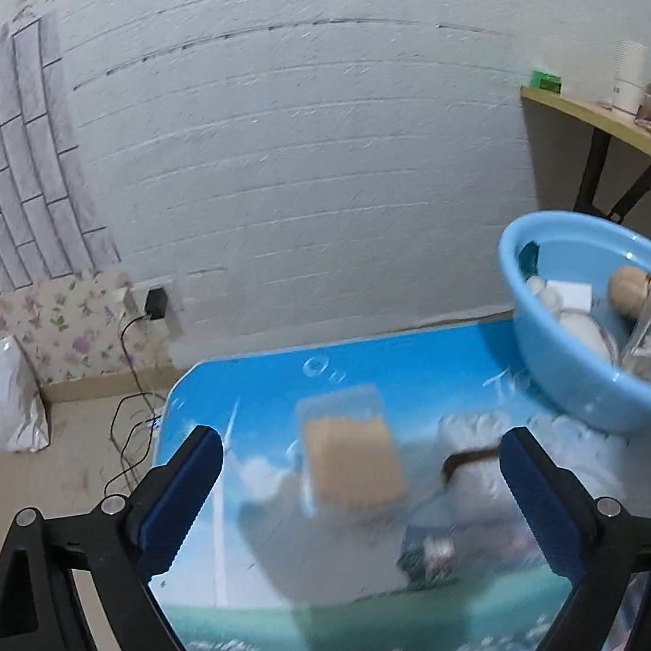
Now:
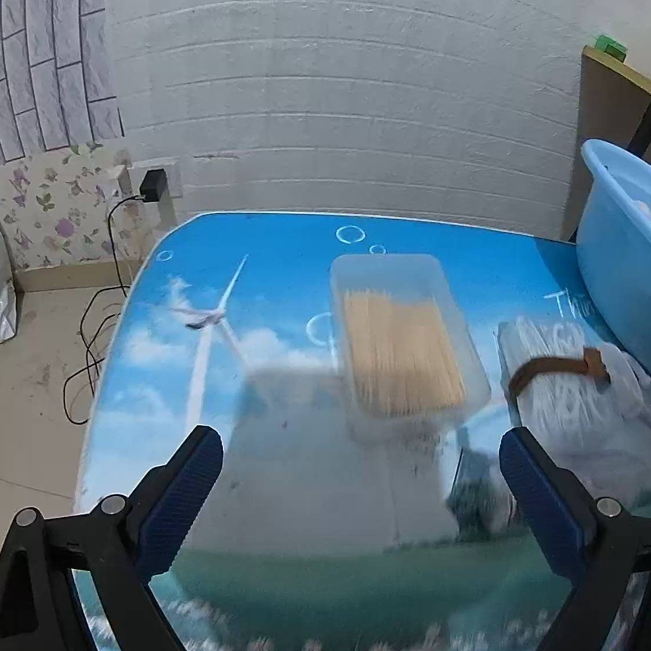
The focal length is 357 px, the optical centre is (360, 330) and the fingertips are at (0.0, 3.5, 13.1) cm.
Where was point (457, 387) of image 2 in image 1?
[396, 484]
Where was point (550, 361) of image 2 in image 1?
[467, 454]
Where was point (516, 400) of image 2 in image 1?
[448, 483]
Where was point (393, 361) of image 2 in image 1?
[347, 472]
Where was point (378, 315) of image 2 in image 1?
[334, 438]
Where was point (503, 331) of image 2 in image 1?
[440, 428]
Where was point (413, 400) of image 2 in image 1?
[364, 499]
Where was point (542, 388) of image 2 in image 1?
[465, 474]
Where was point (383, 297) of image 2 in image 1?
[339, 421]
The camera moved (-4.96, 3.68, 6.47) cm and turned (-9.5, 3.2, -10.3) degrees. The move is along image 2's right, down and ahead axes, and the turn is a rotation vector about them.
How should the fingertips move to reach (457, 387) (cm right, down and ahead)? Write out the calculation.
Same point in image 1: (396, 484)
Lens distortion: small
Without the rotation = (396, 484) rotated by (9.5, -3.2, 10.3) degrees = (353, 420)
Parallax in x = 353 - 457 = -104 px
Pixels from centre = 353 - 360 = -7 px
Depth = (focal length · move right - pixels from centre · move ahead) / parallax = (357 · (-4.96) - (-7) · 6.47) / (-104) = (-1770.72 - (-45.29)) / (-104) = -1725.43 / (-104) = 16.6 cm
Right of the camera = (x - centre x) · depth / focal length = (457 - 360) · 16.6 / 357 = 4.5 cm
Down from the camera = (y - centre y) · depth / focal length = (387 - 330) · 16.6 / 357 = 2.7 cm
Offset = (right, down, depth) - fingertips = (4.5, 2.7, 16.6) - (0.0, 3.5, 13.1) = (4.5, -0.8, 3.5) cm
Would the fingertips close on that exact spot? no
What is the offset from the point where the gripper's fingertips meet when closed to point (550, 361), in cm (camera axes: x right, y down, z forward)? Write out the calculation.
Same point in image 1: (467, 454)
Lens distortion: too large to triangulate
Estimated depth ≈ 15.6 cm
Right of the camera ≈ 9.2 cm
Down from the camera ≈ 1.5 cm
Offset = (right, down, depth) - fingertips = (9.2, 1.5, 15.6) - (0.0, 3.5, 13.1) = (9.2, -2.0, 2.5) cm
Would the fingertips close on that exact spot? no
